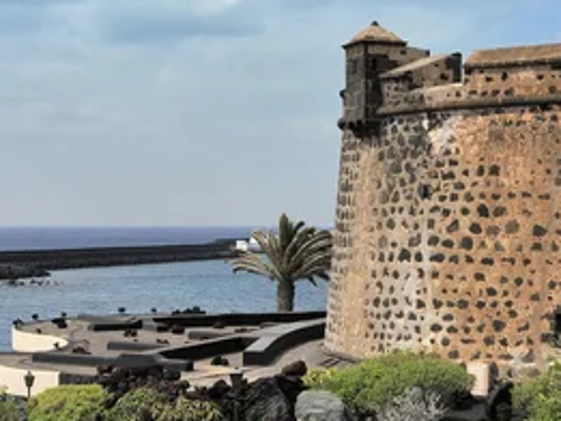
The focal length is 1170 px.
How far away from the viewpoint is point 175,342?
35825mm

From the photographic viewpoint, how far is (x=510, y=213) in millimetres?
26665

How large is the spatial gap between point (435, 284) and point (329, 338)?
5.36 m

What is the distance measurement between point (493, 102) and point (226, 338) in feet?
42.5

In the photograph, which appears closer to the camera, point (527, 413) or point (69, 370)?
point (527, 413)

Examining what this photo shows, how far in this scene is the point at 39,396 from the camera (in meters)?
26.7

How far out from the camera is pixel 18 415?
26796 mm

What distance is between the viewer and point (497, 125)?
88.4ft

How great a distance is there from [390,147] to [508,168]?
143 inches

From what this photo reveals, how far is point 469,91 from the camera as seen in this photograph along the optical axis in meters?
27.3

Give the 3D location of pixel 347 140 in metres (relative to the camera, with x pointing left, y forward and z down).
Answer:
(-1.80, 31.57, -1.89)

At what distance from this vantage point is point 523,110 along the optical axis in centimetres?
2658

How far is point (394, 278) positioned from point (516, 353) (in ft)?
12.3

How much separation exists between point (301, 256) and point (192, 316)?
6501mm

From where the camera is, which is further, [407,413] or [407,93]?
[407,93]

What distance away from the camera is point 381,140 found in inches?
1171

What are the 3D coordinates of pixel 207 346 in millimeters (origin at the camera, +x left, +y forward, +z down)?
(2150, 34510, 4014)

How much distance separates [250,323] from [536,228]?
19.2m

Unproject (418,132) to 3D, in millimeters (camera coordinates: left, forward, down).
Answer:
(-3359, 28468, -1916)

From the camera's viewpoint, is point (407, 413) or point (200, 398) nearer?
point (407, 413)

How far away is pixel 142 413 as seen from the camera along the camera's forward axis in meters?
24.7
